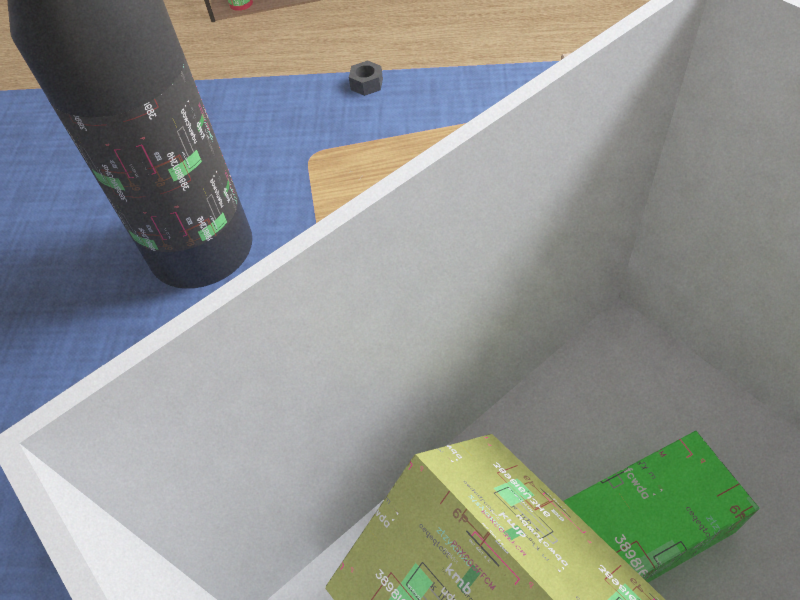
depth reading for the nut @ (365, 78) = 58.1 cm
farther target (the spot at pixel (185, 127), the spot at pixel (386, 564)) = the spot at pixel (185, 127)
the spot at pixel (399, 503) depth value = 29.2 cm
nearer item, the spot at pixel (532, 537) vs the spot at pixel (102, 486) = the spot at pixel (102, 486)
depth at the spot at pixel (528, 585) = 25.8 cm
